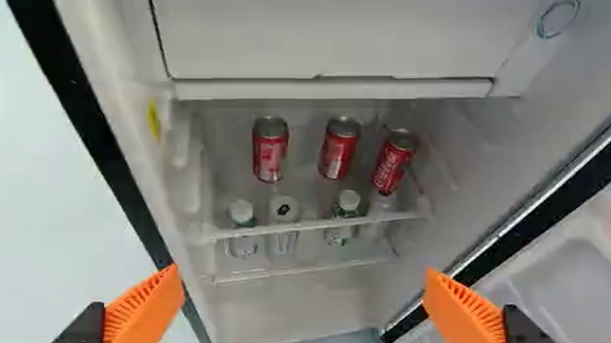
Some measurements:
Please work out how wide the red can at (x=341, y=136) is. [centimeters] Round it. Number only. 5
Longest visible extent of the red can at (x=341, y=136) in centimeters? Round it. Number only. 11
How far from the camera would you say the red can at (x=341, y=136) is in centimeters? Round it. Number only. 49
